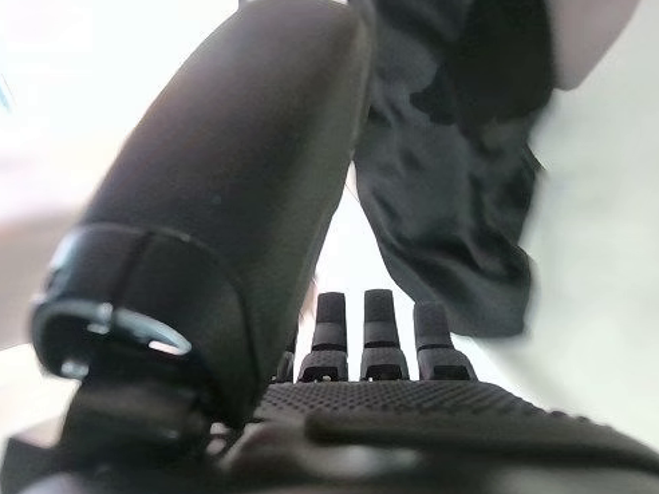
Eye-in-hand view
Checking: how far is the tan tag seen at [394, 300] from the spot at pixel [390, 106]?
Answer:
tan tag not visible
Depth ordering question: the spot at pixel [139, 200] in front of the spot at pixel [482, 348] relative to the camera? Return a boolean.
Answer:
true
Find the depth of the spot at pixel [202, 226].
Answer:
approximately 5.4 cm
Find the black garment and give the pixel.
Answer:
[458, 169]
